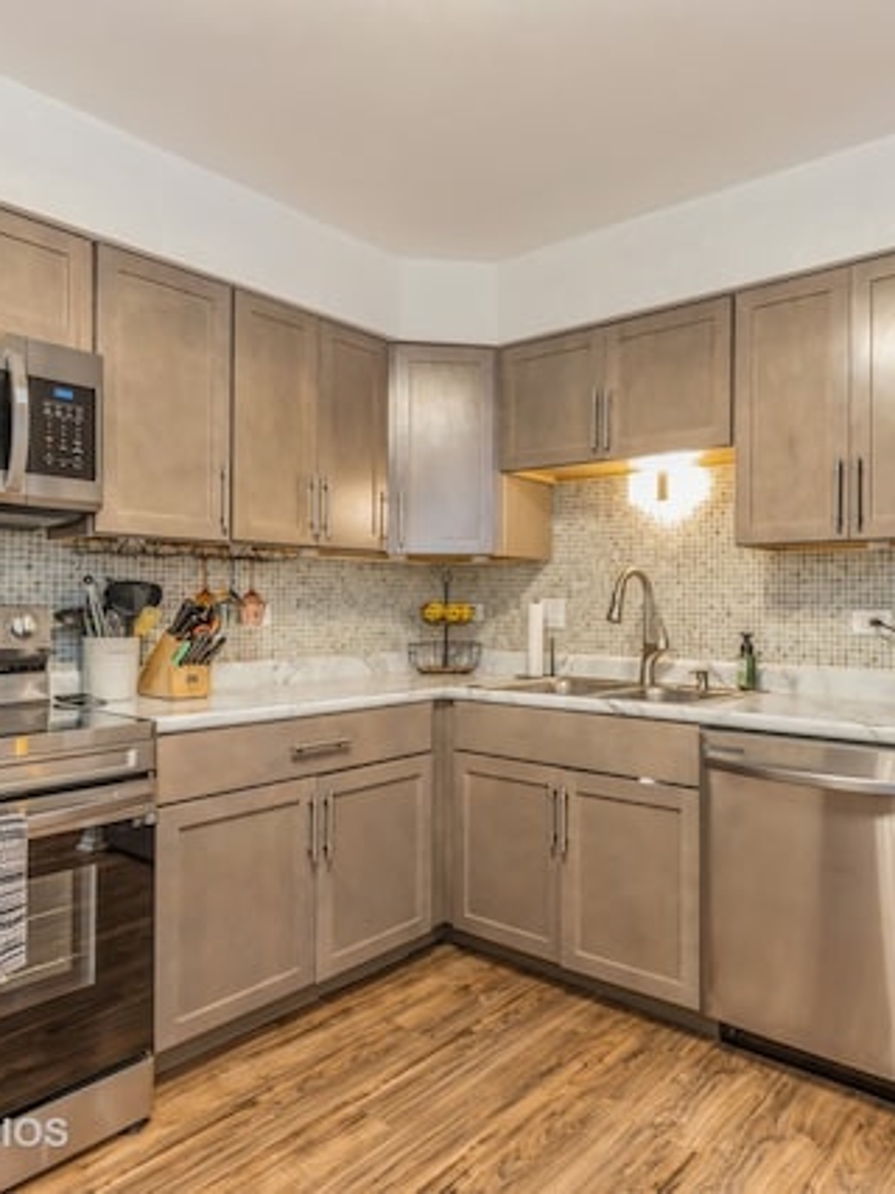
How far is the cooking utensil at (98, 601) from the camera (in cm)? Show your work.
Opposite edges: (93, 574), (100, 636)
Real size ≈ 18.3 cm
Size in the image = √((100 - 93)² + (636 - 574)²) = 62 px
Focal length ≈ 860 px
Depth = focal length × real size / size in the image = 860 × 18.3 / 62 = 253.8 cm
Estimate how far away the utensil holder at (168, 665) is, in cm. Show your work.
Opposite edges: (141, 669), (212, 669)
Real size ≈ 21.0 cm
Size in the image = 212 - 141 = 71 px
Depth = focal length × real size / size in the image = 860 × 21.0 / 71 = 254.4 cm
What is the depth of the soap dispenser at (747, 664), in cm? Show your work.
Opposite edges: (748, 630), (748, 692)
Real size ≈ 20.6 cm
Size in the image = 692 - 630 = 62 px
Depth = focal length × real size / size in the image = 860 × 20.6 / 62 = 285.7 cm
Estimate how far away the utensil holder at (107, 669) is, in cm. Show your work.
Opposite edges: (111, 636), (111, 703)
Real size ≈ 19.4 cm
Size in the image = 703 - 636 = 67 px
Depth = focal length × real size / size in the image = 860 × 19.4 / 67 = 249.0 cm
